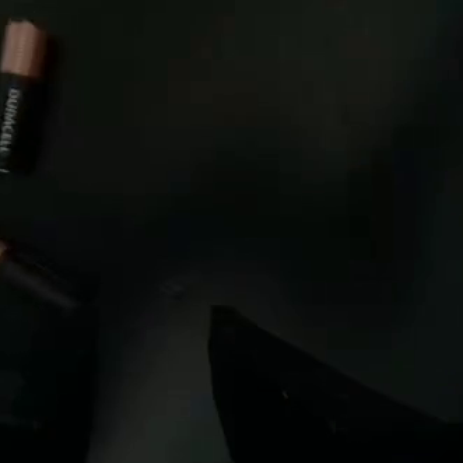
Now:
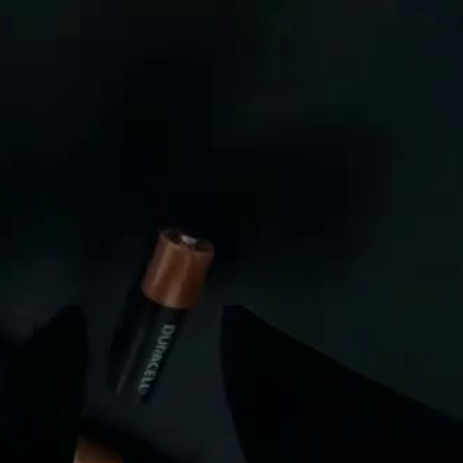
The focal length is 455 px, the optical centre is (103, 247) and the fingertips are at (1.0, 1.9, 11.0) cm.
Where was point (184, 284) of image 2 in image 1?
[26, 54]
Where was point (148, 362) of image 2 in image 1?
[3, 126]
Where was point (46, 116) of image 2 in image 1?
out of view
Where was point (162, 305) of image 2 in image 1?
[10, 73]
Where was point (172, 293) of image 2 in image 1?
[18, 62]
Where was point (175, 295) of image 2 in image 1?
[20, 64]
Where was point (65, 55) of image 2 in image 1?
out of view
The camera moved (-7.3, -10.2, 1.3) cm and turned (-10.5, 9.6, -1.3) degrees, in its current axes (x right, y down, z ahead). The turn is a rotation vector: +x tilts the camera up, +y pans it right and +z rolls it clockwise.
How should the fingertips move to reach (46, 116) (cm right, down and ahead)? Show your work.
Same point in image 1: out of view, so can't triangulate
Estimated depth ~ 10.6 cm
Right of the camera = (x - centre x) * depth / focal length = (46 - 103) * 10.6 / 455 = -1.3 cm
Down from the camera = (y - centre y) * depth / focal length = (116 - 247) * 10.6 / 455 = -3.1 cm
From the fingertips = (right, down, depth) - fingertips = (-1.3, -3.1, 10.6) - (1.0, 1.9, 11.0) = (-2.3, -5.0, -0.4) cm
Is that point where the fingertips would close? no
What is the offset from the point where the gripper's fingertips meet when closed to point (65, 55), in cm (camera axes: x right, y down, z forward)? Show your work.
Same point in image 1: out of view, so can't triangulate
Estimated depth ~ 10.1 cm
Right of the camera = (x - centre x) * depth / focal length = (65 - 103) * 10.1 / 455 = -0.8 cm
Down from the camera = (y - centre y) * depth / focal length = (55 - 247) * 10.1 / 455 = -4.3 cm
From the fingertips = (right, down, depth) - fingertips = (-0.8, -4.3, 10.1) - (1.0, 1.9, 11.0) = (-1.8, -6.2, -0.9) cm
Is that point where the fingertips would close? no
